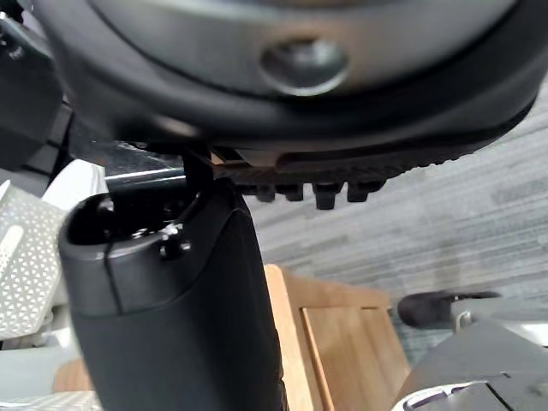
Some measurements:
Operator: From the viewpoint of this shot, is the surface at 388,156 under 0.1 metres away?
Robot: Yes
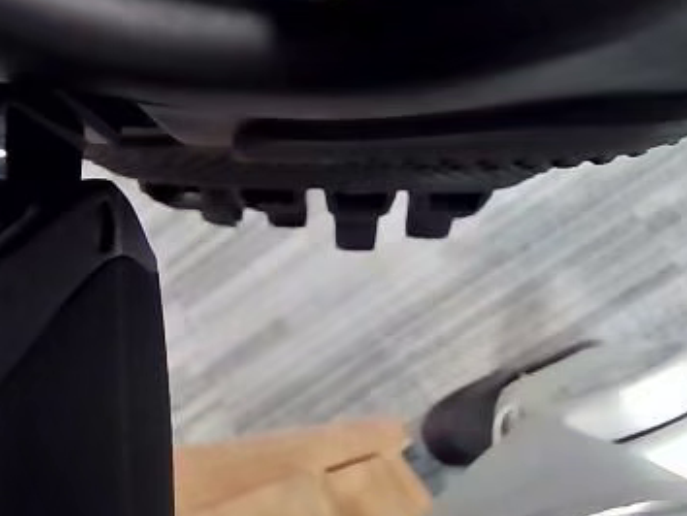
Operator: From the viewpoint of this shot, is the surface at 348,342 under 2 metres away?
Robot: Yes
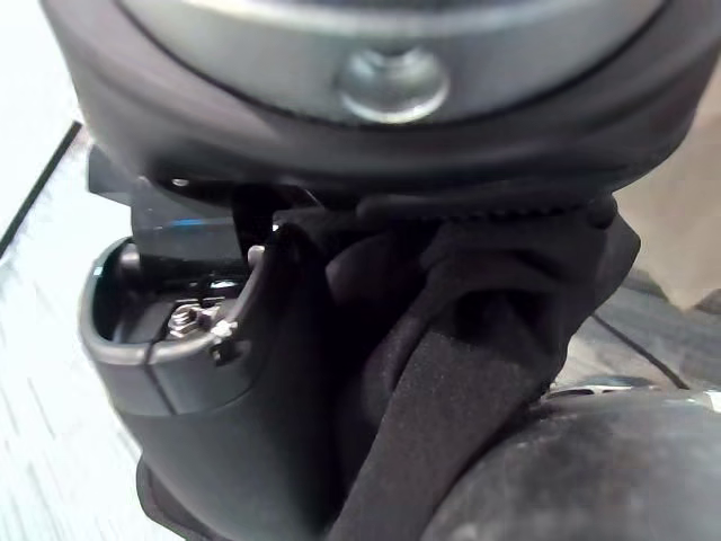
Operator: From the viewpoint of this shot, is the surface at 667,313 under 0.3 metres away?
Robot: No
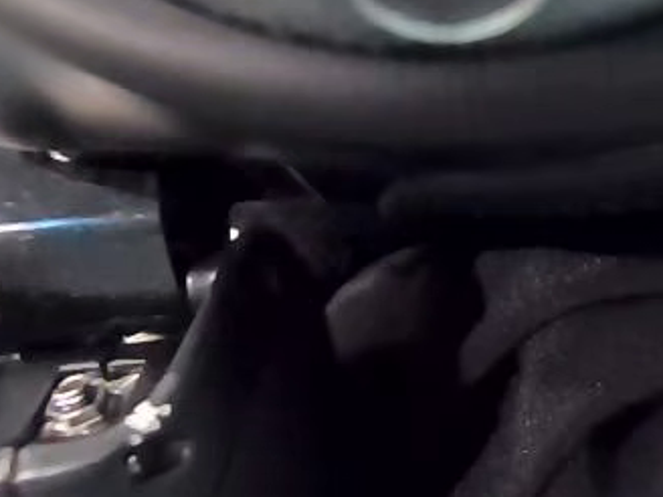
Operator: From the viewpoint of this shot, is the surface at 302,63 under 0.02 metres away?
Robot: No
